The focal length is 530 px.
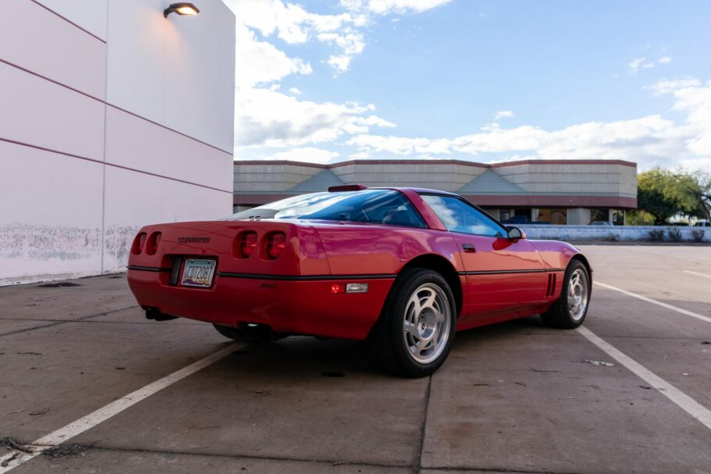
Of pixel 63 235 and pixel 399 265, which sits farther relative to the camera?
pixel 63 235

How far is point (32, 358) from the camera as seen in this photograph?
4.06m

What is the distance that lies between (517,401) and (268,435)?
1493 millimetres

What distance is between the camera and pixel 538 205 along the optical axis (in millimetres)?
45508

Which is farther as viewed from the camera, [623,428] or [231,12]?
[231,12]

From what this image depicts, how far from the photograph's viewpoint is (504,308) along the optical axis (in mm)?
4568

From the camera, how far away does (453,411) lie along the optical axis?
2.96m

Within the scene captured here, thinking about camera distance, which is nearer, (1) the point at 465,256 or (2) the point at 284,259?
(2) the point at 284,259

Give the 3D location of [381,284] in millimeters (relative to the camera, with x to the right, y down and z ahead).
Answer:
(165, 295, 3348)

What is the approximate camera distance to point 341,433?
263cm

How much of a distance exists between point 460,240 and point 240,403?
2.01 m

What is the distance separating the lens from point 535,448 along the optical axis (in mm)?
2471

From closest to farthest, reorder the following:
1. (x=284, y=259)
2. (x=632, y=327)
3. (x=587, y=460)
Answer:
1. (x=587, y=460)
2. (x=284, y=259)
3. (x=632, y=327)

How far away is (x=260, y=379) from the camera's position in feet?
11.8

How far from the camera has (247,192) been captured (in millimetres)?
47107

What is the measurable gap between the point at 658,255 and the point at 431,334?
67.0ft

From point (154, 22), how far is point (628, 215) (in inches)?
2616

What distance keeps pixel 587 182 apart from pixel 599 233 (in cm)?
703

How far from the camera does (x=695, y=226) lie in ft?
135

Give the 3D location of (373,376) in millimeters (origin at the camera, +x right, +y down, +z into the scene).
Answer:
(122, 957, 3651)

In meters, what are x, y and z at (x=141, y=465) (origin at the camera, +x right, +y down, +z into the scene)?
(-0.91, 0.97, 2.26)

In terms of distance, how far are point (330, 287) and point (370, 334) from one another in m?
0.56

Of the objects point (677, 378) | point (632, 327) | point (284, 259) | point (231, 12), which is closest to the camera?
point (284, 259)
